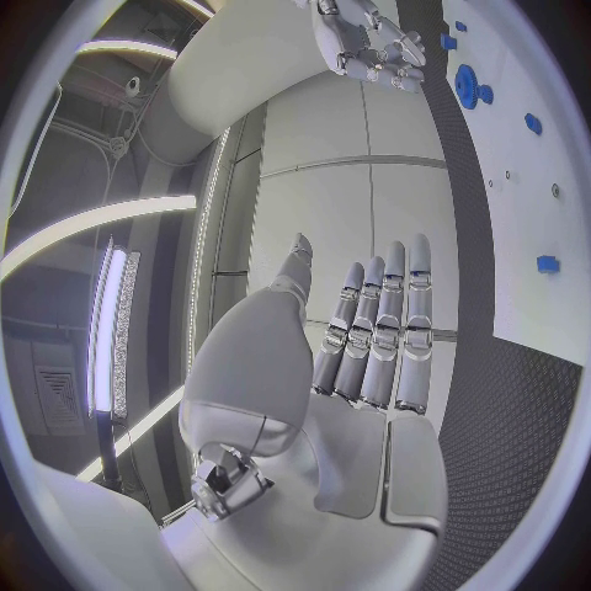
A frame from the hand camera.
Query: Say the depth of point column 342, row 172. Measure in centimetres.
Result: 84.1 cm
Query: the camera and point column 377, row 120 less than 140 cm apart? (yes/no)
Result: yes
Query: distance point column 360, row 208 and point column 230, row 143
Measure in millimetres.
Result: 1607 mm
